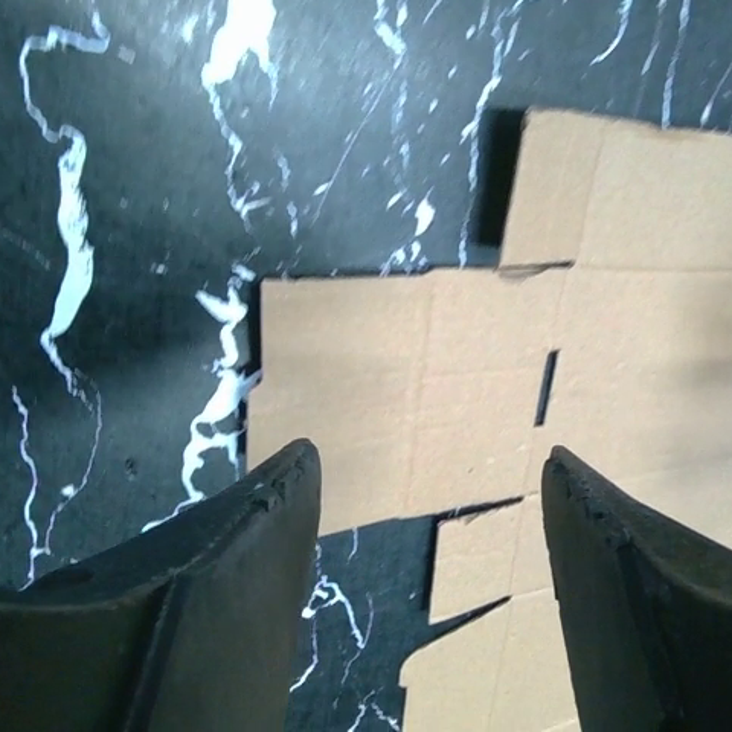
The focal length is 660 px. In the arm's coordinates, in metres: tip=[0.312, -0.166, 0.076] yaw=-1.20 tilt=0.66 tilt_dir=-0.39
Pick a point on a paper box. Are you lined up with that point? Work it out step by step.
Paper box: pixel (658, 305)
Going straight down, the gripper lands at: (334, 360)
Gap right in the picture ≈ 0.128 m
Gap up in the picture ≈ -0.002 m
Picture right, in the arm's axes = (cos(yaw), sin(yaw)) = (cos(-1.20), sin(-1.20)) = (0.362, -0.932)
Picture up, in the arm's axes = (-sin(yaw), cos(yaw)) = (0.932, 0.362)
Move = gap right · picture right + gap up · picture up = 0.128 · (0.362, -0.932) + (-0.002) · (0.932, 0.362) = (0.044, -0.120) m
Goal = tip + move = (0.312, -0.166) + (0.044, -0.120) = (0.356, -0.286) m
Length of the move = √(0.044² + (-0.120)²) = 0.128 m
Lined up (within 0.02 m)? 0.128 ≥ 0.02, so no
